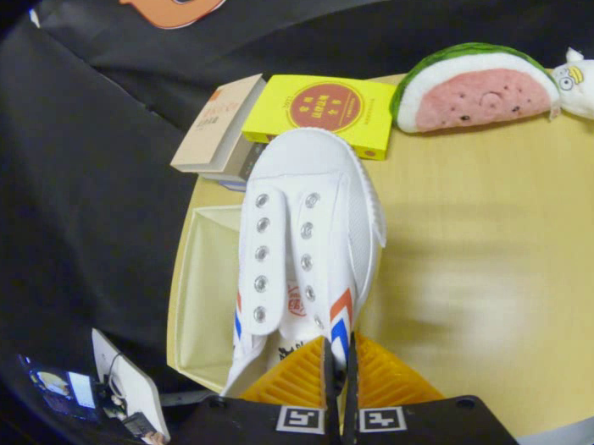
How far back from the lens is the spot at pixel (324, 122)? About 447mm from the camera.
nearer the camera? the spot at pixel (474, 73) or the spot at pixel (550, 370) That would be the spot at pixel (550, 370).
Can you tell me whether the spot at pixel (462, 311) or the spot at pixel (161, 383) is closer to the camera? It's the spot at pixel (462, 311).
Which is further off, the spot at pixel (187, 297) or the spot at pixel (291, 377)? The more distant is the spot at pixel (187, 297).
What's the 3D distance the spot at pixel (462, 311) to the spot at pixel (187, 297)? Around 376mm, point to point.
